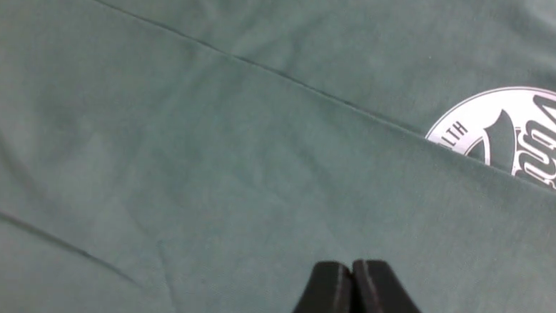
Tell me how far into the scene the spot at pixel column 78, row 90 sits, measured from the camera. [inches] The spot at pixel column 78, row 90 sits about 11.2 inches away.
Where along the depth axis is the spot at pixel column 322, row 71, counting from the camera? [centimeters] Looks like 26.3 centimeters.
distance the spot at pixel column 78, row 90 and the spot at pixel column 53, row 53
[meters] 0.023 meters or so.
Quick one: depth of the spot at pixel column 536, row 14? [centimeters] The camera is 25.3 centimeters from the spot at pixel column 536, row 14.
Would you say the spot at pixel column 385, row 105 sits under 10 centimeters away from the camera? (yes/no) No
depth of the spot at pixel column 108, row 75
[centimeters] About 28.2 centimeters.
